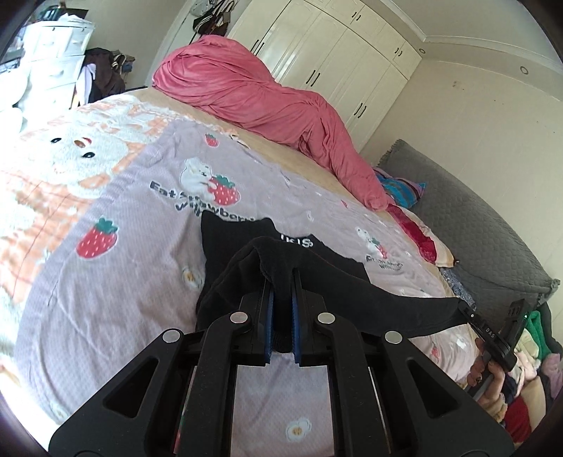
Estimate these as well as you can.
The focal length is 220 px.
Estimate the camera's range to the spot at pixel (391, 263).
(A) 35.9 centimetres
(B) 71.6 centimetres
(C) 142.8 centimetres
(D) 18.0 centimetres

(B) 71.6 centimetres

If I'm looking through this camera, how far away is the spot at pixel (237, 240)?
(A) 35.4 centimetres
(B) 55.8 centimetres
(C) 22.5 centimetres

(A) 35.4 centimetres

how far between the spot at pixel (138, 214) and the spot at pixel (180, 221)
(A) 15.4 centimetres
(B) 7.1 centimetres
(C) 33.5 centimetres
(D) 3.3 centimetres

(B) 7.1 centimetres

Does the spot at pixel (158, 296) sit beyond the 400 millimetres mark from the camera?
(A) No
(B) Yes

(A) No

